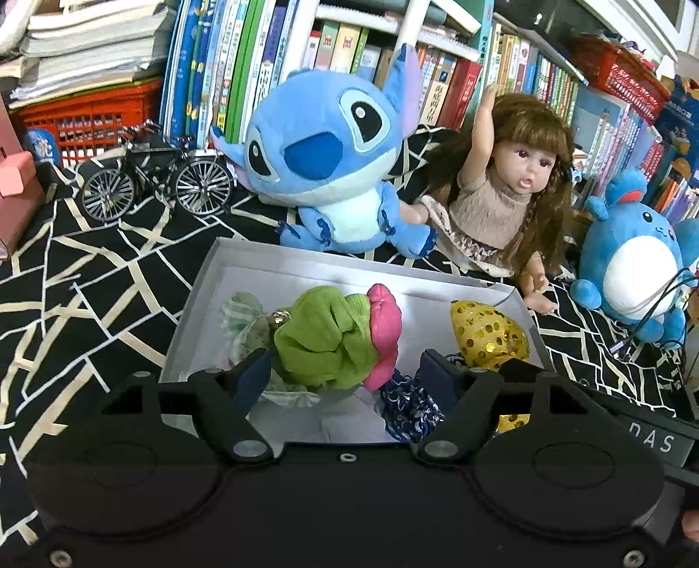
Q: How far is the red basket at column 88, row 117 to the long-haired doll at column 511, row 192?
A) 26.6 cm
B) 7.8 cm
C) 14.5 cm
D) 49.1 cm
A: D
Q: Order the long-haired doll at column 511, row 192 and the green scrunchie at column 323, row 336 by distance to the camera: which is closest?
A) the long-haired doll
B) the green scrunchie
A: B
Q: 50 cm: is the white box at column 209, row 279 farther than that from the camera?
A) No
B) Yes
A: A
